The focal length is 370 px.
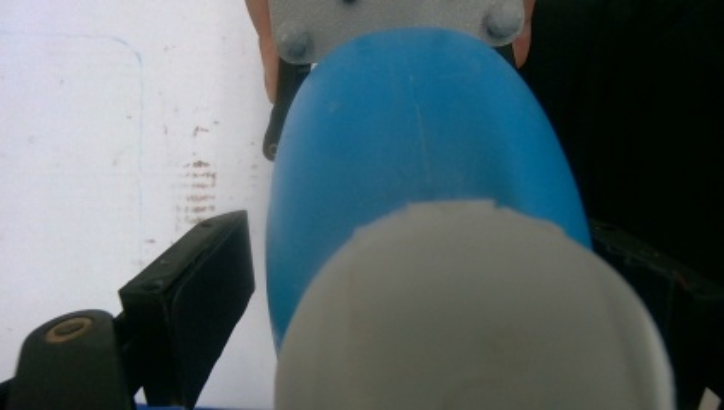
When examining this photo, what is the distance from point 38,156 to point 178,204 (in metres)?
0.151

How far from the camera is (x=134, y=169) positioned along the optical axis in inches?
14.60

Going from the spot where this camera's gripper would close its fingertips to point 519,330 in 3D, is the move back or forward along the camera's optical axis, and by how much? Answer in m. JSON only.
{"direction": "back", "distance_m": 0.071}

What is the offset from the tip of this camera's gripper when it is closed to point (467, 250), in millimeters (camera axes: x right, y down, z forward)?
(4, -2, -66)

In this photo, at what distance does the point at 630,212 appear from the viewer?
1.272 ft

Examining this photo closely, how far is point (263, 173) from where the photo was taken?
368 mm

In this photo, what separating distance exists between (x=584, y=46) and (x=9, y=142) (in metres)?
0.620

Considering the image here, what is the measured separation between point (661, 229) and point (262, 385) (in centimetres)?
44.0

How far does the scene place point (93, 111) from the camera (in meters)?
0.368

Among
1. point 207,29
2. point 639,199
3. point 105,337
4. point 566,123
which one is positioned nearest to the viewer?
point 105,337

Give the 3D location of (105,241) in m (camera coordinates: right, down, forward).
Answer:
(-0.264, 0.037, 0.378)

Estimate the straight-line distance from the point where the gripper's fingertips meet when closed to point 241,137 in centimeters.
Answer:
29.3

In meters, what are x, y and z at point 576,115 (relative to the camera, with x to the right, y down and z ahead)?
(0.242, -0.102, 0.417)

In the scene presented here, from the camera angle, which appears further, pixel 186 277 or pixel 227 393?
pixel 227 393

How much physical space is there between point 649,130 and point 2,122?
65.3cm

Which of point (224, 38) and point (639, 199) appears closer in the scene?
point (224, 38)

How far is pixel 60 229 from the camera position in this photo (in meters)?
0.378

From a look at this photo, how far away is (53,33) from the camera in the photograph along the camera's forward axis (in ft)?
1.187

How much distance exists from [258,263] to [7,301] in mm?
270

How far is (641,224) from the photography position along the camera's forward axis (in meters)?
0.383

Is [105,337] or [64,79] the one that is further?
[64,79]

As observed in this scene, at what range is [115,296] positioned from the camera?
38.3cm

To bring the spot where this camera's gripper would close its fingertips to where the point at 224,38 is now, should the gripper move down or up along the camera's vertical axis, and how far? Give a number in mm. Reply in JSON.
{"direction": "up", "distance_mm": 170}

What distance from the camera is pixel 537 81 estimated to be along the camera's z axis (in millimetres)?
439

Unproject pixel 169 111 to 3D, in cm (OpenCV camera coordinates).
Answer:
(-19.1, -9.3, 36.5)

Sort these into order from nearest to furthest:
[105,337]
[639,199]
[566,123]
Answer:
[105,337] → [639,199] → [566,123]

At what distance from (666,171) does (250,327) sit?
1.466 feet
